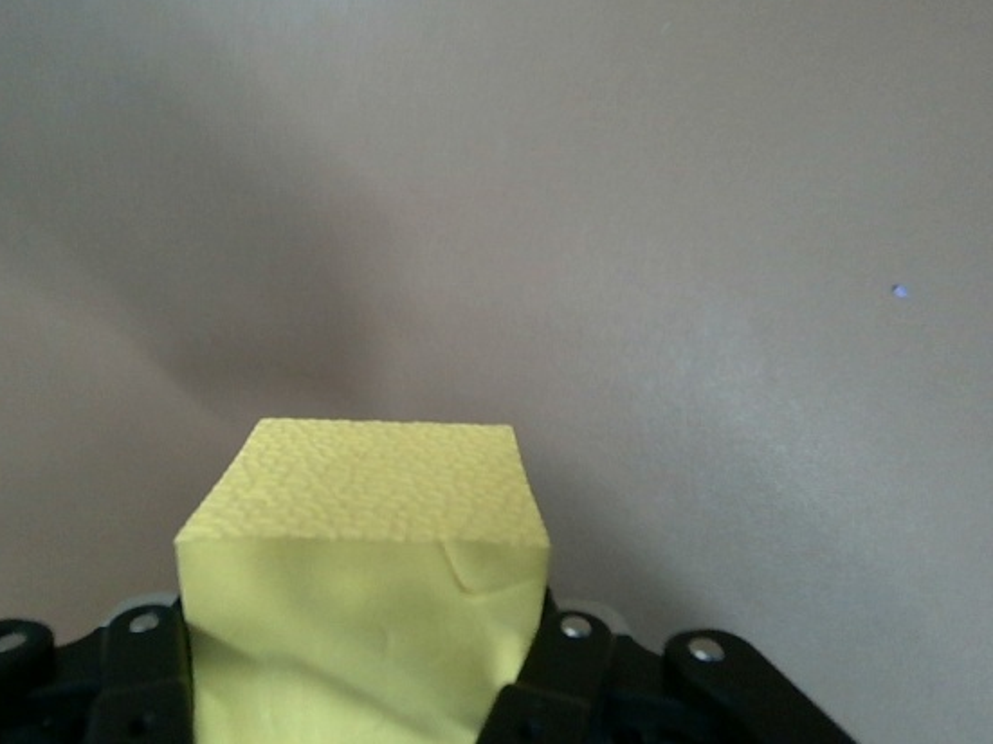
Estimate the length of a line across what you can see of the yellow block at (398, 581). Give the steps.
Actual span ≈ 5.6 cm
Endpoints: (181, 581), (545, 581)
Span in pixels = 545 - 181 = 364 px
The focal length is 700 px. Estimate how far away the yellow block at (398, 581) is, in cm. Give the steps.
Depth = focal length · actual span / span in pixels = 700 · 5.6 / 364 = 10.8 cm
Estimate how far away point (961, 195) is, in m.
0.249
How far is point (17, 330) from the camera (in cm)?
27.1
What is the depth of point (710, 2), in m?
0.239
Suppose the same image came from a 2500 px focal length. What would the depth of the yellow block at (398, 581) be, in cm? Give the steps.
Depth = focal length · actual span / span in pixels = 2500 · 5.6 / 364 = 38.5 cm
